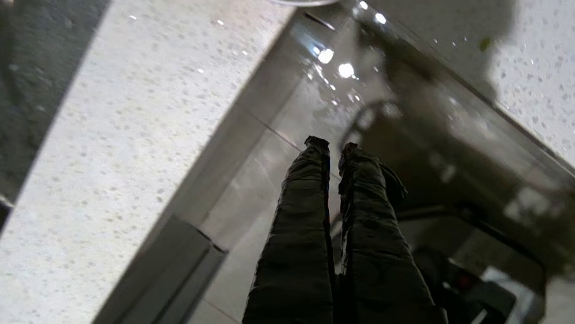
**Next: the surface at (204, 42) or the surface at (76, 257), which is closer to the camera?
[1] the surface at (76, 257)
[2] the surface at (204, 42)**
2

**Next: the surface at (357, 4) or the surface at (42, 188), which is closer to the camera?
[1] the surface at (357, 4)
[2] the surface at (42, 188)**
1

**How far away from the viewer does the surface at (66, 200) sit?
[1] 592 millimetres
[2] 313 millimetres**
2

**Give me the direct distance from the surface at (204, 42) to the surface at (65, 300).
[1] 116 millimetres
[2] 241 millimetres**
2

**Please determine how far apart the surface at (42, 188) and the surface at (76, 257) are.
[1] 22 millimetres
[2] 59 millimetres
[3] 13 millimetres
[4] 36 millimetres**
2

